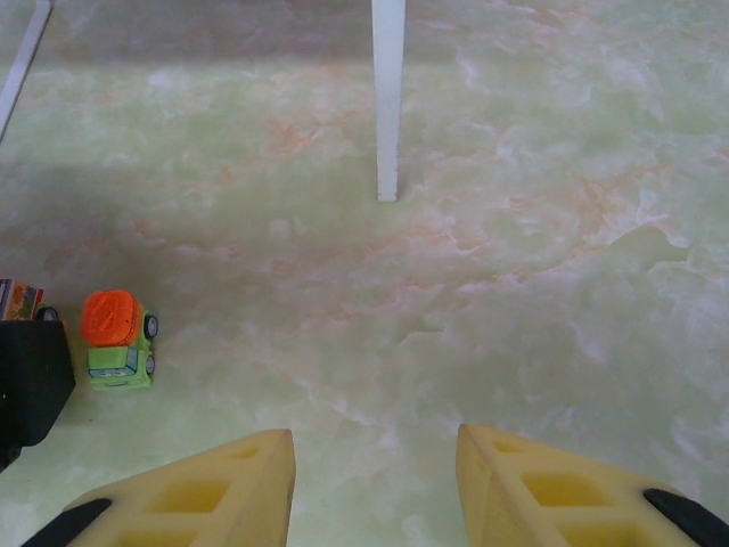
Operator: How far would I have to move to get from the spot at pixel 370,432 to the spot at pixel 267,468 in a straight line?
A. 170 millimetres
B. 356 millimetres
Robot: A.
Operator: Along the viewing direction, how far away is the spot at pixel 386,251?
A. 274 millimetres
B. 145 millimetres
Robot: A.
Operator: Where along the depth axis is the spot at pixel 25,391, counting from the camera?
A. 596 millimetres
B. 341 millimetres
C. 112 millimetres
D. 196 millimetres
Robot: D.
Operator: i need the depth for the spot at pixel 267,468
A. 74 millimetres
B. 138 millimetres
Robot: A.
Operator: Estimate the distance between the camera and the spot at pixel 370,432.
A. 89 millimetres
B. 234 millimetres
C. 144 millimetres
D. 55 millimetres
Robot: B.
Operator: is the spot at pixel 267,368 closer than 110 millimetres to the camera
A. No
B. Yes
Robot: A.
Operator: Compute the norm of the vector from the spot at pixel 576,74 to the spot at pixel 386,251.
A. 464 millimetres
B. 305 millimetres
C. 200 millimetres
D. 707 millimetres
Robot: C.
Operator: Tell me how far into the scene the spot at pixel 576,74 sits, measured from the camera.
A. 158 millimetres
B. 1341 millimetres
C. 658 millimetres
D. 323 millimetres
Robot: D.
